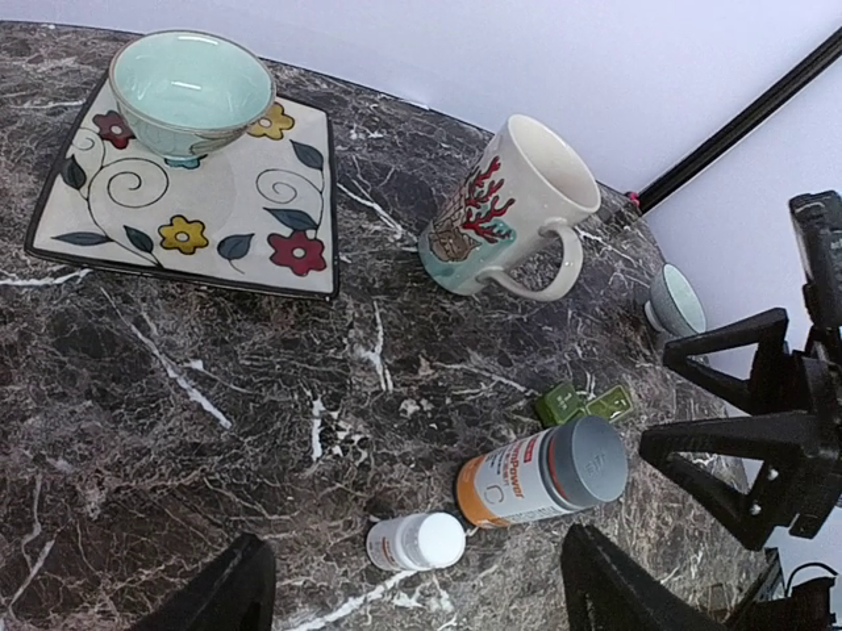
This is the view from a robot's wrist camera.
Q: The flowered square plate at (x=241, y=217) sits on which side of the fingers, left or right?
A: left
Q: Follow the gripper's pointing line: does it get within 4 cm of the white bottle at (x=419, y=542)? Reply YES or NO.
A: NO.
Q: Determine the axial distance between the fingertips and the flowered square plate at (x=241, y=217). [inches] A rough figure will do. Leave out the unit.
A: 9
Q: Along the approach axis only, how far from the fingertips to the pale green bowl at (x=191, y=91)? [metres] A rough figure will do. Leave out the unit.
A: 0.26
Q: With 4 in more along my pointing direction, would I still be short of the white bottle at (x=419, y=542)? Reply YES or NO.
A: NO.
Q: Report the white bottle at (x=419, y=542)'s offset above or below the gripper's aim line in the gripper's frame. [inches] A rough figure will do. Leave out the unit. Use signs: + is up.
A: -4
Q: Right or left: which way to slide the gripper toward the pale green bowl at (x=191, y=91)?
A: left
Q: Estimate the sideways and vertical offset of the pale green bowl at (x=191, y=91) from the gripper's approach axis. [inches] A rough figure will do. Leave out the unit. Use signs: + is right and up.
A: -7, 5
